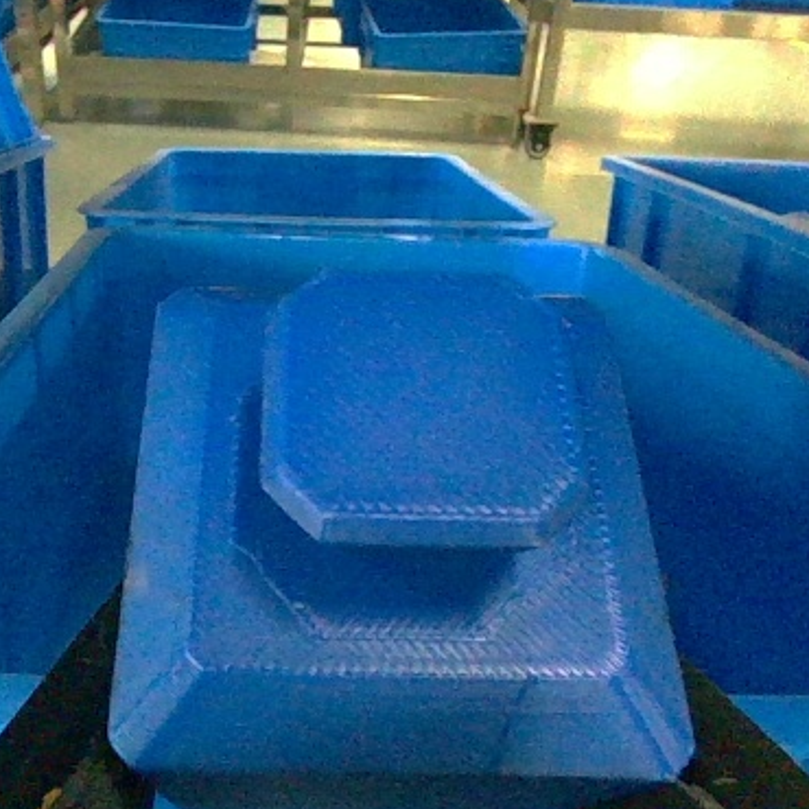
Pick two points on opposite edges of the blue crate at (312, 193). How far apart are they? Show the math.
True span: about 31.7 cm
Endpoints: (108, 189), (515, 198)
Apparent span = sqrt((515 - 108)^2 + (198 - 189)^2) = 407 px
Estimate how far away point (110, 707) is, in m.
0.07
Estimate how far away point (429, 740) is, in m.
0.07
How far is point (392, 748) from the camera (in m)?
0.07
